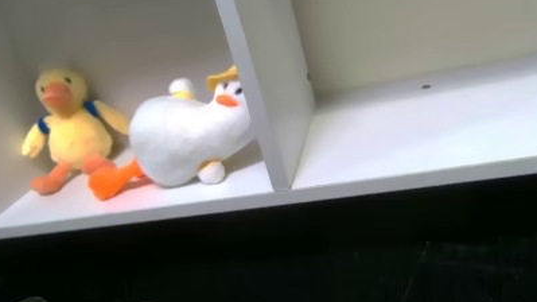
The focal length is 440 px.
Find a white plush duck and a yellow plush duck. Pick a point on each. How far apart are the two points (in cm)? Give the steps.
White plush duck: pixel (190, 132), depth ≈ 35.0 cm
Yellow plush duck: pixel (73, 130), depth ≈ 46.0 cm
Difference across the image ≈ 14.2 cm
Depth difference = 46.0 - 35.0 = 11.0 cm
Total distance = sqrt(difference across the image^2 + depth difference^2) = sqrt(14.2^2 + 11.0^2) = 18.0 cm
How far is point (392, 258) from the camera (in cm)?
35.8
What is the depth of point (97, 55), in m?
0.483
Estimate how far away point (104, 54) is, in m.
0.481
